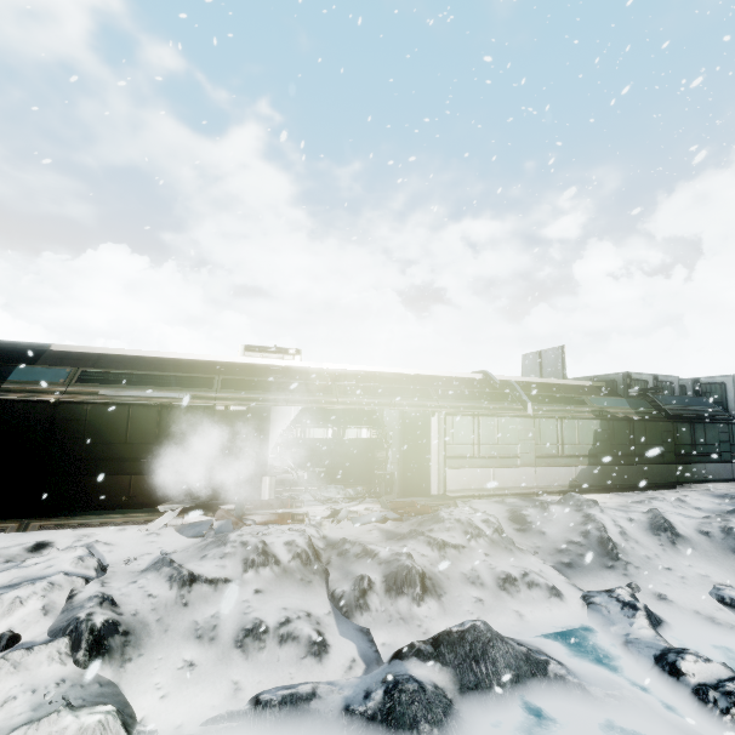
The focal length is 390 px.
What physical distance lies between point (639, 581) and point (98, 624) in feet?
32.5

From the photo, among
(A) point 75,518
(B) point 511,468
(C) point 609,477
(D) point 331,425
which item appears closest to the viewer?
(A) point 75,518

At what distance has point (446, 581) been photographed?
7.43m

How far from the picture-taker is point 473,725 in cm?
460

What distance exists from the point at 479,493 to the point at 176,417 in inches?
380

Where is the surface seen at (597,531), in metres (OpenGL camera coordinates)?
(5.80, -4.19, -9.58)

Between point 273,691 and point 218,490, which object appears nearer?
point 273,691

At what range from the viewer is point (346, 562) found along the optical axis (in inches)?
304

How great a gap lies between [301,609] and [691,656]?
5.77 m

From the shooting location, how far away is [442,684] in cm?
500

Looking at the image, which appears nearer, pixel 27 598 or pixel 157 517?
pixel 27 598

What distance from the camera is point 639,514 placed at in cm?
1086

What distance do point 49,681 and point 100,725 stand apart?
44.5 inches

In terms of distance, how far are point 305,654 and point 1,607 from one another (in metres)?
4.07

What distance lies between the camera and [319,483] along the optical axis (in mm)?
16856

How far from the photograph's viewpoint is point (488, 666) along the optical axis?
5213mm

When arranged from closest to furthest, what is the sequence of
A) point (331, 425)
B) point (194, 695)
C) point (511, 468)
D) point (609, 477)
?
point (194, 695)
point (511, 468)
point (609, 477)
point (331, 425)

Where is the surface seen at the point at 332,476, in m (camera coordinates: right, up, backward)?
(-1.57, -5.09, -17.84)

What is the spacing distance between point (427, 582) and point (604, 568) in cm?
453

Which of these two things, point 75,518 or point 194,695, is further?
point 75,518

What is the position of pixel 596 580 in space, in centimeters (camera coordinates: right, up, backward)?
(499, -468, -827)

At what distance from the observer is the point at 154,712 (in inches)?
180

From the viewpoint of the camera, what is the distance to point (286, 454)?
19317mm
